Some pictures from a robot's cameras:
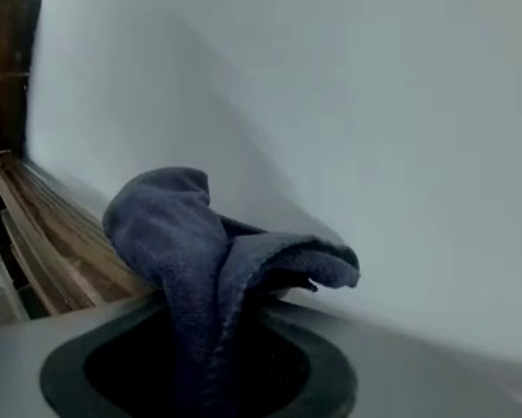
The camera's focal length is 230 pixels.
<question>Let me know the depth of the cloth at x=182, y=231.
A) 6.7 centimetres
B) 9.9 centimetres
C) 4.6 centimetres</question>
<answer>B</answer>
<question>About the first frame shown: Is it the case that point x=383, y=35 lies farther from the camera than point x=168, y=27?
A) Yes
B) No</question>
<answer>B</answer>
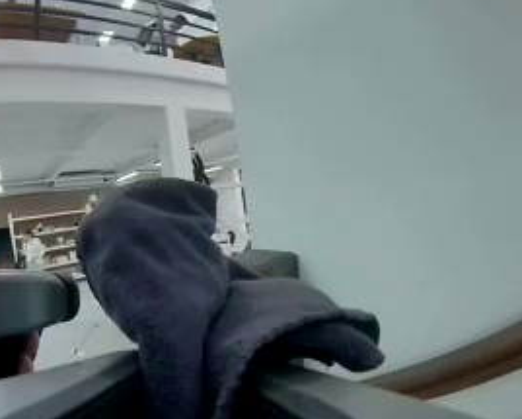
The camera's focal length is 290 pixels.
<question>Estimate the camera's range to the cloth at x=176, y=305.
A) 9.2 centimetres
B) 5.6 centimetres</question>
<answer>A</answer>
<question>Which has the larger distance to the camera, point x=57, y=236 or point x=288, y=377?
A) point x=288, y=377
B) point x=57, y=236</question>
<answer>B</answer>
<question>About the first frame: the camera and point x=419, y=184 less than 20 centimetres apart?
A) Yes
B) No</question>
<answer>A</answer>
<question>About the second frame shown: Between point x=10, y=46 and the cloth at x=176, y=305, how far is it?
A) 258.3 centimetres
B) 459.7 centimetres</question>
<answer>A</answer>
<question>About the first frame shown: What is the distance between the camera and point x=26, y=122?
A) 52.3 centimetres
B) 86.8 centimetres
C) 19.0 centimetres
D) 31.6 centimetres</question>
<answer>D</answer>
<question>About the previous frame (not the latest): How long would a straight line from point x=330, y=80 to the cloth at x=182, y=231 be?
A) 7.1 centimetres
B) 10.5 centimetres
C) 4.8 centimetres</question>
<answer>B</answer>
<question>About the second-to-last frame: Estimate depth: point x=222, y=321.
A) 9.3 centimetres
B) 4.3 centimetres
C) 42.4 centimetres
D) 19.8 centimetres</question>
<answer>A</answer>
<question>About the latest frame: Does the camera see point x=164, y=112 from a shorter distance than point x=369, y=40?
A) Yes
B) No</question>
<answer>B</answer>
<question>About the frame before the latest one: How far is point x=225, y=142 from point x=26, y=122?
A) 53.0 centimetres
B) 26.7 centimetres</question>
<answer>A</answer>
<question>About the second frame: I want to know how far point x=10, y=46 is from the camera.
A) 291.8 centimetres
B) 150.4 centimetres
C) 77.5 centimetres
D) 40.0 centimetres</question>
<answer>B</answer>
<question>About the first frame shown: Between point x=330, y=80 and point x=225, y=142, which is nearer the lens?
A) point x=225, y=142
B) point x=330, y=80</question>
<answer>B</answer>
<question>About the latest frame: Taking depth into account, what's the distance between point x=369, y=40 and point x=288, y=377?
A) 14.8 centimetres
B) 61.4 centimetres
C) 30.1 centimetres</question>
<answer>B</answer>
